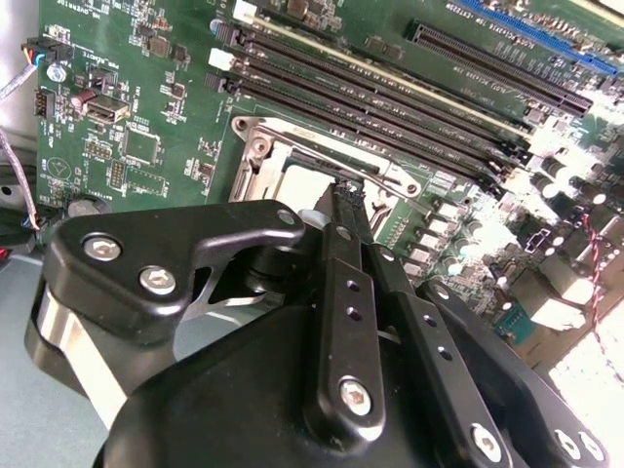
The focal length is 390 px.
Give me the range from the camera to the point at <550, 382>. roughly 22.1 centimeters
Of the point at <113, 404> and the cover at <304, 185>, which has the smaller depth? the point at <113, 404>
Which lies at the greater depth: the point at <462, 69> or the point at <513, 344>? the point at <513, 344>
